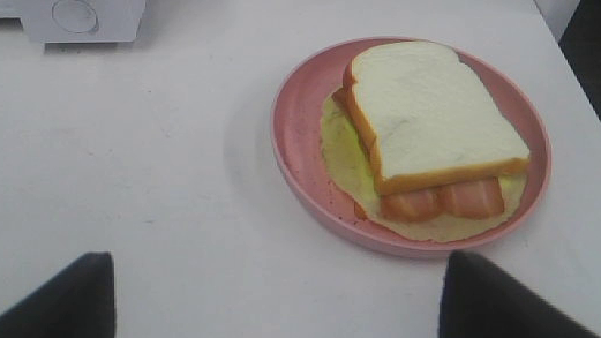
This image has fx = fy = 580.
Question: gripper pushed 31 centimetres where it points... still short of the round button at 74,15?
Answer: Yep.

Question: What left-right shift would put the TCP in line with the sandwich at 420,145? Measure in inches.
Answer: 4.0 inches right.

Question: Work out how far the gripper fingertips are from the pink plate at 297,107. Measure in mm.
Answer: 353 millimetres.

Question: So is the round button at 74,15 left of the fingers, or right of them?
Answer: Left.

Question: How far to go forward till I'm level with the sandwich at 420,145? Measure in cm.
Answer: 26.7 centimetres.

